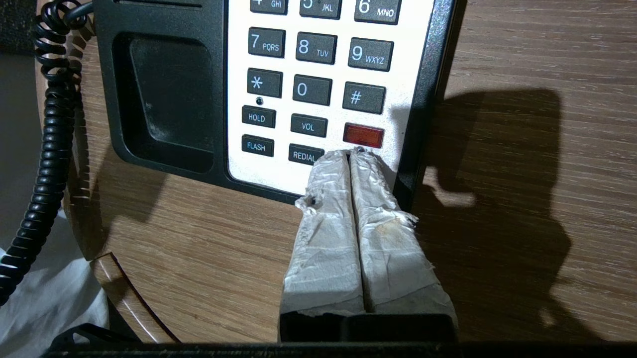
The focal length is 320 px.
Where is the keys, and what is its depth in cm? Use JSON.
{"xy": [308, 89], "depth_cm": 11.6}
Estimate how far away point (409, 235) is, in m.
0.08
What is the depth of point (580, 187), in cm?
12.7
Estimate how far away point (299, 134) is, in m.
0.12
